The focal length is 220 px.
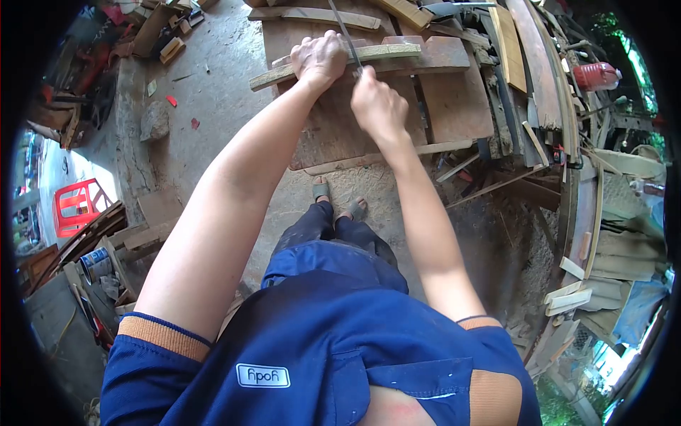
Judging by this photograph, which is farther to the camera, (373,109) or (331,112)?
(331,112)

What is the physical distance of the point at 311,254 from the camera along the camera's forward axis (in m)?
0.382

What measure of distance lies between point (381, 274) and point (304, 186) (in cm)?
93.2

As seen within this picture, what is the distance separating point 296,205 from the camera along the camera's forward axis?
4.058 ft

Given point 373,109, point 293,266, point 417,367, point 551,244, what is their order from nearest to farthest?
point 417,367
point 373,109
point 293,266
point 551,244

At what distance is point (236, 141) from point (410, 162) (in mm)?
214

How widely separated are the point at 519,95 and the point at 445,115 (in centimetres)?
35.6

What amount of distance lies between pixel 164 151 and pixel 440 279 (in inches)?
66.72

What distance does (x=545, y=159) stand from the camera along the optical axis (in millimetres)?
439

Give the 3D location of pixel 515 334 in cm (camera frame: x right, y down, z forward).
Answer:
(211.4, 149.3, 180.1)

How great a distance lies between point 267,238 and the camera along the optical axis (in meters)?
1.270

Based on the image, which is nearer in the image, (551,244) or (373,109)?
(373,109)

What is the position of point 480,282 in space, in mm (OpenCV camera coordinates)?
(1073, 542, 1461)

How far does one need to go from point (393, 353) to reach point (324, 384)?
6.2 cm

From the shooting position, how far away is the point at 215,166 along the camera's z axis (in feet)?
0.516

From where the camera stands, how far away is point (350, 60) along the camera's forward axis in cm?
31.5

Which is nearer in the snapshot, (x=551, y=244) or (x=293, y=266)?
(x=293, y=266)

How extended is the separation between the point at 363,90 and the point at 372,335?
30.7 cm

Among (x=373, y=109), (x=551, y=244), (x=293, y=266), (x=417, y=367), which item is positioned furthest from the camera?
(x=551, y=244)

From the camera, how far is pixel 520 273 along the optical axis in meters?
1.486

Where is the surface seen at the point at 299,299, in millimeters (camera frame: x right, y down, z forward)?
(-45, 80, 195)

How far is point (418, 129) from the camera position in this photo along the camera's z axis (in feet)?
1.297

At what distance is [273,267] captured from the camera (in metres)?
0.379
